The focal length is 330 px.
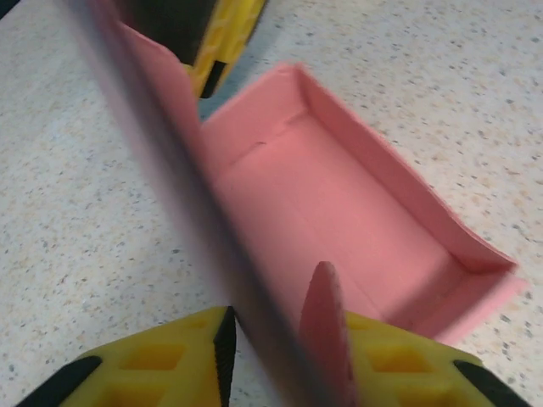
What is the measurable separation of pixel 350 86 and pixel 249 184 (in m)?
0.096

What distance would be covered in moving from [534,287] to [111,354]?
0.575 feet

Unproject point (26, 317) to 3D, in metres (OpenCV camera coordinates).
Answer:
(-0.173, 0.081, 0.230)

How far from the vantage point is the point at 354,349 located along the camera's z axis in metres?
0.066

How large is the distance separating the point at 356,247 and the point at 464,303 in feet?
0.188

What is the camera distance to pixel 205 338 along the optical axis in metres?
0.070

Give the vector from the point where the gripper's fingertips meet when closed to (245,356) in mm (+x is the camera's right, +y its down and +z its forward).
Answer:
(-15, 48, 84)

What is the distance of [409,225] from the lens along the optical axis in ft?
0.573

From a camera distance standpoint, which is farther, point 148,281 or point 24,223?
point 24,223

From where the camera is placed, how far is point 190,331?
7.4cm

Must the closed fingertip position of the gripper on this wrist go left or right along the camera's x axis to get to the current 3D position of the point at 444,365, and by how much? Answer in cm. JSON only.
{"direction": "right", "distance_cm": 3.0}

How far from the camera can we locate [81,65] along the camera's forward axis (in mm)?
330

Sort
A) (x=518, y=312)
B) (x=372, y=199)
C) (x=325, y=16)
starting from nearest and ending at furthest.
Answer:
(x=518, y=312), (x=372, y=199), (x=325, y=16)

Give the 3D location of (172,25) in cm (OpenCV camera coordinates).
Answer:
(-3.3, -6.0, 11.0)

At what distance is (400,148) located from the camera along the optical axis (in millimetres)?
195

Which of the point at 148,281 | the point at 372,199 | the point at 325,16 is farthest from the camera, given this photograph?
the point at 325,16

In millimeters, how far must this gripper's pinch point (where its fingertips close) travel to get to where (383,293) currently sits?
91

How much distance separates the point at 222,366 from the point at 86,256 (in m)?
0.203

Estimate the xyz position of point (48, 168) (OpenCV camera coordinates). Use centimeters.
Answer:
(-19.4, -3.0, 28.5)

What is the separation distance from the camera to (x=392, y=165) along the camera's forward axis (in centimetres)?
17.0

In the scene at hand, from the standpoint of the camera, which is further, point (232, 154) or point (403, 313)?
point (232, 154)

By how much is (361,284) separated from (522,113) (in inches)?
5.17

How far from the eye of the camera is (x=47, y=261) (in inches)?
9.63

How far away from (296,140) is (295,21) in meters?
0.117

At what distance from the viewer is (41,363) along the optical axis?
21.3 centimetres

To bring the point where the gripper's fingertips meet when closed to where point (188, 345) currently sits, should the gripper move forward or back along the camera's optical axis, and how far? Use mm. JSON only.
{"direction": "back", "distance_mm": 25}

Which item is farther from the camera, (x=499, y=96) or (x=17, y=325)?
(x=17, y=325)
